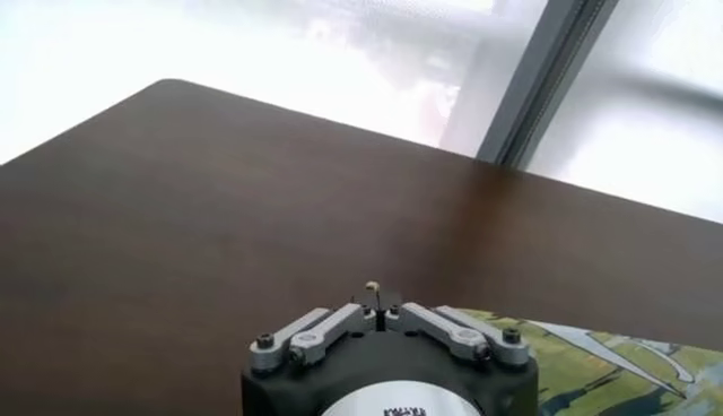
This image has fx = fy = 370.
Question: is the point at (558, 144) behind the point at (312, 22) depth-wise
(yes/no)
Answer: yes

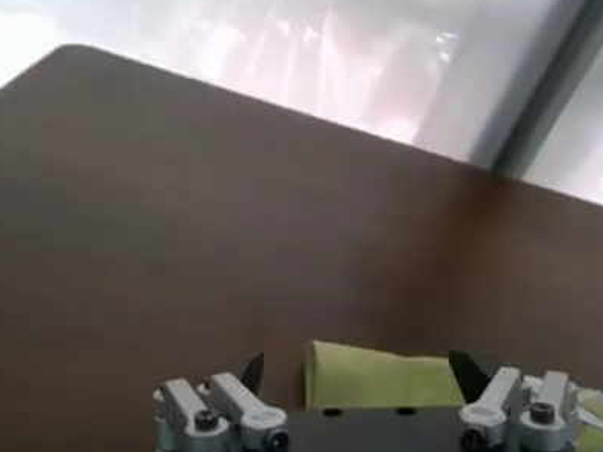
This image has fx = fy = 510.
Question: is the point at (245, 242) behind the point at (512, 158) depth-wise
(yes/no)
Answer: no

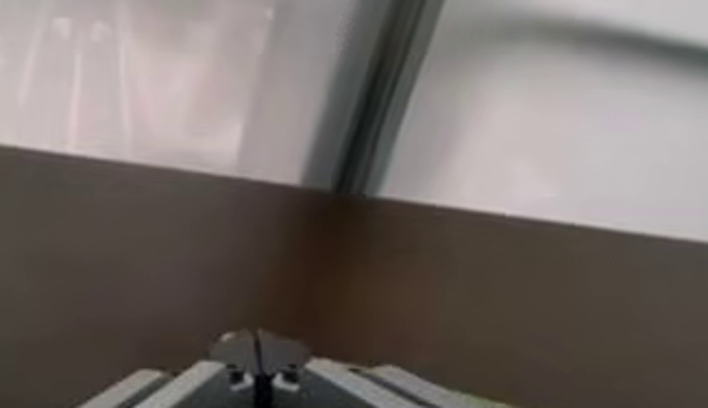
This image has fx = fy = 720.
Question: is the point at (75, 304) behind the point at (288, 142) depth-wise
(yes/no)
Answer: no

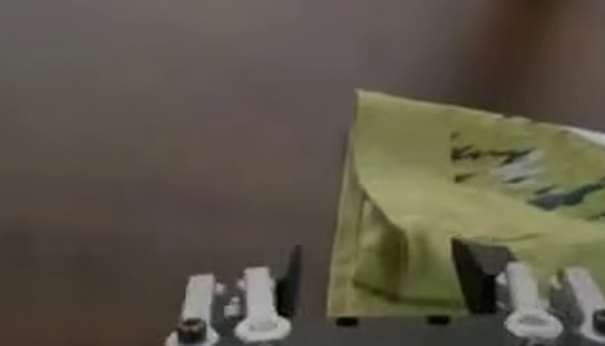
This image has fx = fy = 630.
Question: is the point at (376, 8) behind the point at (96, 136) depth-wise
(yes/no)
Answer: yes

